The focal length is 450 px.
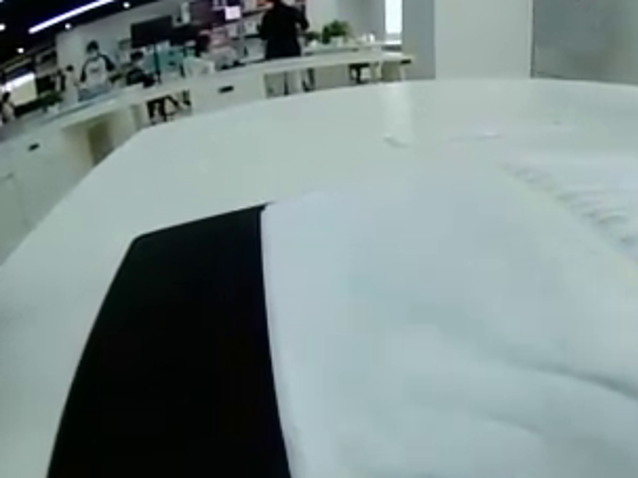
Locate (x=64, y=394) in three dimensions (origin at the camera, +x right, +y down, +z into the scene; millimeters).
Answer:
(-136, 70, 190)

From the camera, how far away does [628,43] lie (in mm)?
2240

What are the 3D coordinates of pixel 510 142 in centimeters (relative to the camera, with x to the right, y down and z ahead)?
(20.4, -11.2, 44.8)

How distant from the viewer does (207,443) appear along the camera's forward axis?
5.92 inches

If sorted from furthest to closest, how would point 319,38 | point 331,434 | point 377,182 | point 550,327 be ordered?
point 319,38 > point 377,182 > point 550,327 > point 331,434

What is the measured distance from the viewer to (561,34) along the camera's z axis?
2.868m

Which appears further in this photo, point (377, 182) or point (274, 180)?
point (274, 180)

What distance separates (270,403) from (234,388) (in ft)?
0.064

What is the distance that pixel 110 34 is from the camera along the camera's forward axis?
20.939 ft

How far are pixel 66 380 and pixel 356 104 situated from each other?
679 mm

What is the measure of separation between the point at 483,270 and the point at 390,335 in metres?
0.066

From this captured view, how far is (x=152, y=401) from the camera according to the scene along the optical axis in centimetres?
17.6

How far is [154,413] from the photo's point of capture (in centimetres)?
16.9

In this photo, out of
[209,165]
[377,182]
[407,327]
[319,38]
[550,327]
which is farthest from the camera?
[319,38]

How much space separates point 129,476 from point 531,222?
0.827 feet

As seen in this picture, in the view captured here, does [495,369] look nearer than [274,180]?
Yes

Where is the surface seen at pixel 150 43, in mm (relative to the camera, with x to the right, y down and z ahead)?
(-2318, -2528, 5086)

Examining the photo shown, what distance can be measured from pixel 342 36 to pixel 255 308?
563.8cm

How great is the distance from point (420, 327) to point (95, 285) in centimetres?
23.2

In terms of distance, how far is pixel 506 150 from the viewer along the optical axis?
42.0 centimetres

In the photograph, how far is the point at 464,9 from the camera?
2461 mm

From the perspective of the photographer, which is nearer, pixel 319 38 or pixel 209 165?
pixel 209 165

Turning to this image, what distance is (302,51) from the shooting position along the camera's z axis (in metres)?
4.417
